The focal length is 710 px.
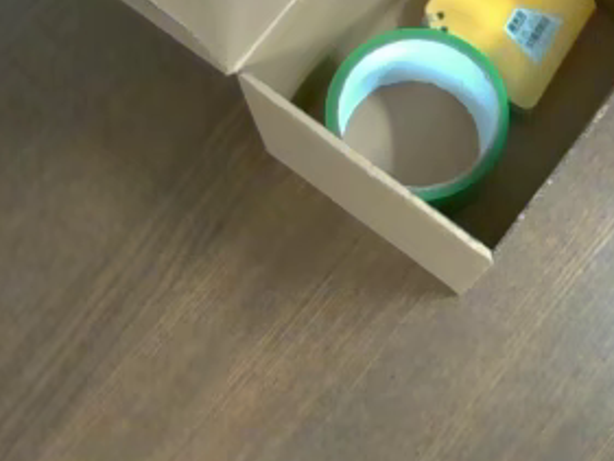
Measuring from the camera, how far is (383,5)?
40.8 centimetres

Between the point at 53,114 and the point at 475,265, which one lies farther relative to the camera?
the point at 53,114

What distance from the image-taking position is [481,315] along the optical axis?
1.218 ft

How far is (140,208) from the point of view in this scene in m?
0.402

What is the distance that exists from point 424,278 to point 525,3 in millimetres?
163

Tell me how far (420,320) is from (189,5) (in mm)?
191

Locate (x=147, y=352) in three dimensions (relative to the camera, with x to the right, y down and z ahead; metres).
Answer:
(-0.084, 0.065, 0.384)

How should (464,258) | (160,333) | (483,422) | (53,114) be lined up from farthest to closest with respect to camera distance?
(53,114), (160,333), (483,422), (464,258)

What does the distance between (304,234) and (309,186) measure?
0.027 m

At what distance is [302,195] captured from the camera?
0.395 m

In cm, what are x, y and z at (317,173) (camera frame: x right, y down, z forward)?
(0.6, -2.8, 36.0)

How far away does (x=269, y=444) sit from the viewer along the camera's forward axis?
368 millimetres

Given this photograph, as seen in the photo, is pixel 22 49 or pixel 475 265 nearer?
pixel 475 265

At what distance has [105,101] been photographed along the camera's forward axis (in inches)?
16.45

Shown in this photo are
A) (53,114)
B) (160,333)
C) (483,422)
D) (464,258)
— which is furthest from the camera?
(53,114)

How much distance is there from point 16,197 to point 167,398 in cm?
14.2

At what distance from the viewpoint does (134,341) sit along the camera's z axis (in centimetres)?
38.6

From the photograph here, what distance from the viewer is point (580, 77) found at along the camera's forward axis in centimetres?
39.4

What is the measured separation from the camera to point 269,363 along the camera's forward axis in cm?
37.7

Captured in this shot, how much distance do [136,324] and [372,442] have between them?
0.462 ft

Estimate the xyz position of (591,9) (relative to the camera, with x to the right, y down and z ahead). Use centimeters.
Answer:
(15.8, -12.3, 38.6)

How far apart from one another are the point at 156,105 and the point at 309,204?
0.344ft
